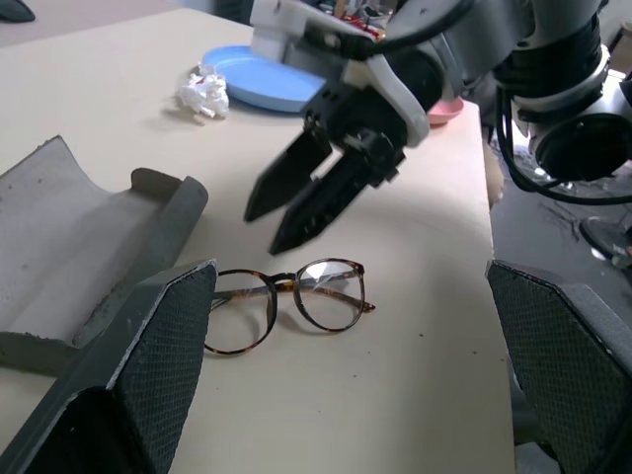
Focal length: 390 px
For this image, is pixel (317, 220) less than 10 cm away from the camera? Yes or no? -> no
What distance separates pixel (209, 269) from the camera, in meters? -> 0.099
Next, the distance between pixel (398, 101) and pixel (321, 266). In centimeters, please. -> 12.8
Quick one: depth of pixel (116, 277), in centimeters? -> 23.4
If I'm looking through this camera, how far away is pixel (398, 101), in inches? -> 7.7
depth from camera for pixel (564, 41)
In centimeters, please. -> 24.0
